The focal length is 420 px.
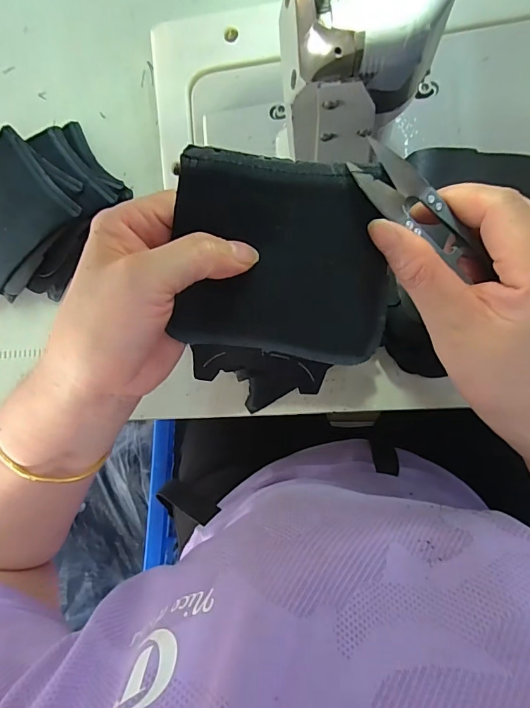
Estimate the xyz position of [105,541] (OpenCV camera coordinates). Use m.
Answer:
(-0.283, 0.334, 0.742)

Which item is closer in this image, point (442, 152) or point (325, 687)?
point (325, 687)

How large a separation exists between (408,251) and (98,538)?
0.76 m

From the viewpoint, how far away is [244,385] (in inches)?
13.66

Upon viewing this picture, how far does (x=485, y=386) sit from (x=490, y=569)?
80 mm

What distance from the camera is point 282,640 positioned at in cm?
16.4

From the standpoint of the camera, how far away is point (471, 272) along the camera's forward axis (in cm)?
19.9

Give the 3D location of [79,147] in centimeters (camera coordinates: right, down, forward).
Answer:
(-16.9, -18.7, 37.9)

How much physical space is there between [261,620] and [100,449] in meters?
0.12

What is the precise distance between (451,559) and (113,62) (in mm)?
484

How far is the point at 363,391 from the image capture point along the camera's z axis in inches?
13.29

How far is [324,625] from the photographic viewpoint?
0.560ft

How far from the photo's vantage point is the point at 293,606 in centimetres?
17.3

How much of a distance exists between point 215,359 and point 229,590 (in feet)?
0.37

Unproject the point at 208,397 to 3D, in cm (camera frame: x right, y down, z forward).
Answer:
(-4.8, 3.7, 35.3)

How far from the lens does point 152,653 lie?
0.17 meters

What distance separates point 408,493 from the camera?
0.33 m

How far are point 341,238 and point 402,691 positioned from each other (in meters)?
0.19

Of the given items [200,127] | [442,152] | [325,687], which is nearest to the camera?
[325,687]

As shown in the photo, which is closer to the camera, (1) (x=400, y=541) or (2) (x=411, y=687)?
(2) (x=411, y=687)

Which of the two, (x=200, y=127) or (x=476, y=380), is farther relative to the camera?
(x=200, y=127)

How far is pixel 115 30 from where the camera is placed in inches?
15.73

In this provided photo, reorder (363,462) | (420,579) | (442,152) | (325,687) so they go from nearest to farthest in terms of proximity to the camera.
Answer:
(325,687), (420,579), (442,152), (363,462)
